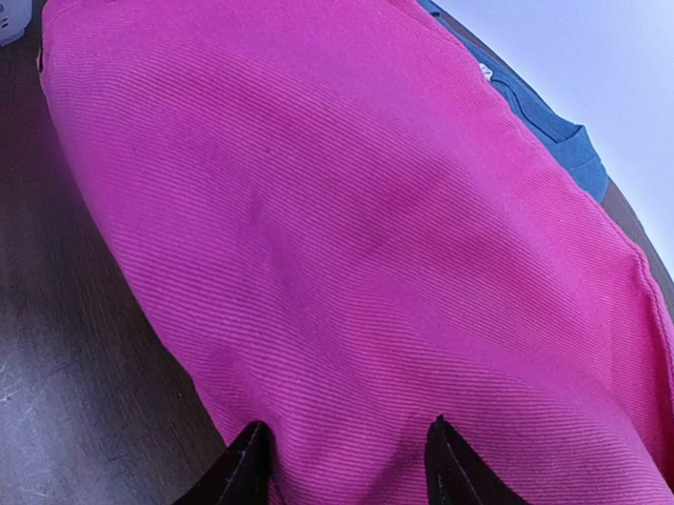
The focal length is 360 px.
deeper object, the spot at (84, 267) vs the spot at (617, 364): spot at (617, 364)
the spot at (176, 179) distance from lens (cm): 10
the spot at (129, 264) observed depth (cm): 9
sensor-to-spot at (172, 400) distance (cm): 10
extra camera distance the spot at (622, 251) compared to the spot at (94, 385) (cm): 5
Distance (the spot at (84, 267), the spot at (94, 385)) (cm): 5
